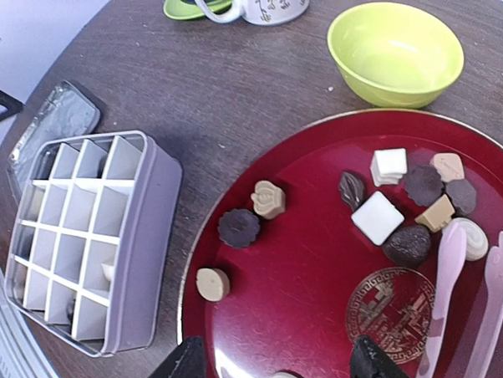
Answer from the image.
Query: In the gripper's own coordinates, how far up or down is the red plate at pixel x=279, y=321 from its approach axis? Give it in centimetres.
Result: down by 6.9
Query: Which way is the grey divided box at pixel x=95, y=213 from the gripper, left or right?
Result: left
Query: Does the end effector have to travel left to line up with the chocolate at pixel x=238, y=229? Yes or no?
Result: yes
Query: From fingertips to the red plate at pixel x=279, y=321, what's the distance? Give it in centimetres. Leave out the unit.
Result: 10.2
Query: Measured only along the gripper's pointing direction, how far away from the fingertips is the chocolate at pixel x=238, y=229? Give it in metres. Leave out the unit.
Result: 0.111
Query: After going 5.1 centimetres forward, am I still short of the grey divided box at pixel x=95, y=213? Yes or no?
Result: yes
